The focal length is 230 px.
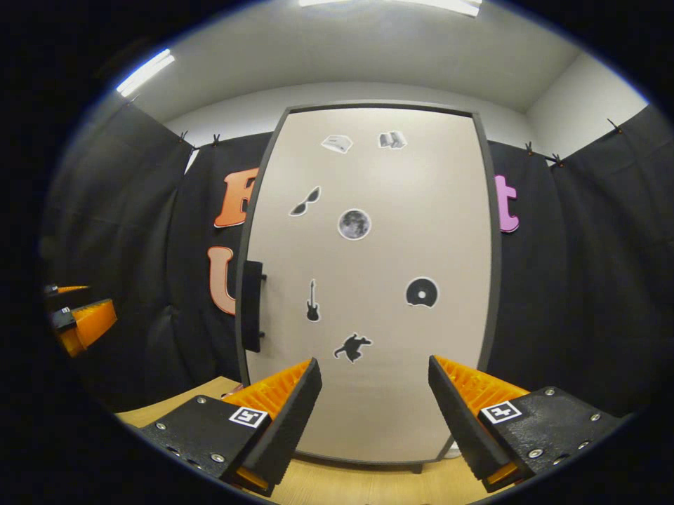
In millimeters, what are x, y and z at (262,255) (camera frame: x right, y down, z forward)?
(-121, 5, 351)

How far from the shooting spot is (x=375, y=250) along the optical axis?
31.2 cm

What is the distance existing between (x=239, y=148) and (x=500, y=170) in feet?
4.565

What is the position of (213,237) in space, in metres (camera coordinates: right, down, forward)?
(-0.590, -0.082, 0.948)

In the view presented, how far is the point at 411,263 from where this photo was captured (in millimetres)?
297

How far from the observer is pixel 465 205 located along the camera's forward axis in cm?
29.0

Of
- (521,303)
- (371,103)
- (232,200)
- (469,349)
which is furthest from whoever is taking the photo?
(232,200)

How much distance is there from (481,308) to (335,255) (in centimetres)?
23.1

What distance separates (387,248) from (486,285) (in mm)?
158

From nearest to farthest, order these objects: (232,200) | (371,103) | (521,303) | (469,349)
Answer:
(469,349) < (371,103) < (521,303) < (232,200)

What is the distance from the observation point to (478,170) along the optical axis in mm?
292

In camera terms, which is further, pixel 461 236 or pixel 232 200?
pixel 232 200

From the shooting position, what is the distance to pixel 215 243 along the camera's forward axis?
36.90 inches

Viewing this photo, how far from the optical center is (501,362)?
64.7 cm

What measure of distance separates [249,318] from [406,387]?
26.0 centimetres

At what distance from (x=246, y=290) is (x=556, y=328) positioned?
1160mm

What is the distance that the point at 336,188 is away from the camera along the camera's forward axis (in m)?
0.341

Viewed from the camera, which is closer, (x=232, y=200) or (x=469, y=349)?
(x=469, y=349)

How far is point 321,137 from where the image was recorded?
0.368 metres

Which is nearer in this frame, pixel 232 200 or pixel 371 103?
pixel 371 103

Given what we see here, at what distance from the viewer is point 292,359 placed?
1.032ft

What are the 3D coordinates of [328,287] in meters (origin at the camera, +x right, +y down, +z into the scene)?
(-0.012, 0.056, 0.319)

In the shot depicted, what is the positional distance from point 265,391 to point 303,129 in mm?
460
